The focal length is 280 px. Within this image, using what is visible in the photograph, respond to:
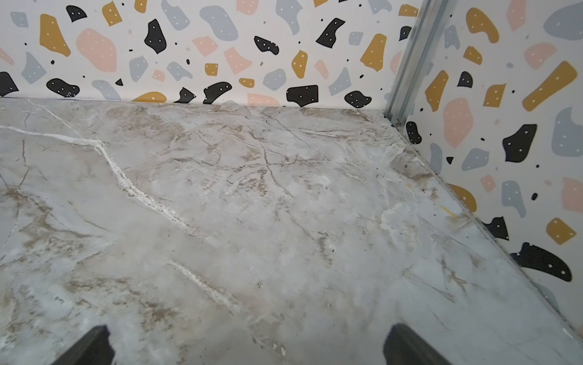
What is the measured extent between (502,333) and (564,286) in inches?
5.20

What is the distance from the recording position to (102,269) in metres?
0.203

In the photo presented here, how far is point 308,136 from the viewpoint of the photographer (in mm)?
401

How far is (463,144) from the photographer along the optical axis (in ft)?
1.393

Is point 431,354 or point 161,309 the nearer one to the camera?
point 431,354

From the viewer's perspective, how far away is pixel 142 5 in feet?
1.235

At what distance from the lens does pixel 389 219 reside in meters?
0.301

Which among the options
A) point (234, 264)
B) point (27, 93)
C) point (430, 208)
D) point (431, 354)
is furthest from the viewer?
point (27, 93)

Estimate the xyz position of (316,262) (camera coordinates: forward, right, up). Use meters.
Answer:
(0.246, 0.018, -0.063)

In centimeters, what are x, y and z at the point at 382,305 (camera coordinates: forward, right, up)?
(22.8, 6.5, -8.6)

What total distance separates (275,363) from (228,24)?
41.0cm

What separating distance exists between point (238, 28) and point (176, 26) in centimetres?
9.2

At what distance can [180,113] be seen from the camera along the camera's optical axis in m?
0.397

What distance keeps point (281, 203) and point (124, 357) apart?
0.176 metres

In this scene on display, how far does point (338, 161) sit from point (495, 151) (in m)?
0.184

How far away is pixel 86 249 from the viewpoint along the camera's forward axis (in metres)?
0.212

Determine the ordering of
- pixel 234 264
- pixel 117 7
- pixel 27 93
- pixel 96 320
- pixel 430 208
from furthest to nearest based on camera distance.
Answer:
pixel 27 93 > pixel 117 7 > pixel 430 208 > pixel 234 264 > pixel 96 320

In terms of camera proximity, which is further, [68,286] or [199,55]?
[199,55]

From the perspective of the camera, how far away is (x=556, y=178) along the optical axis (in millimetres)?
321

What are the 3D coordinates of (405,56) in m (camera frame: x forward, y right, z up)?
(0.485, 0.176, 0.189)

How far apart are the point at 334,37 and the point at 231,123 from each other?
209mm

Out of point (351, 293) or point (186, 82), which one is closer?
point (351, 293)

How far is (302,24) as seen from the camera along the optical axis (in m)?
0.435
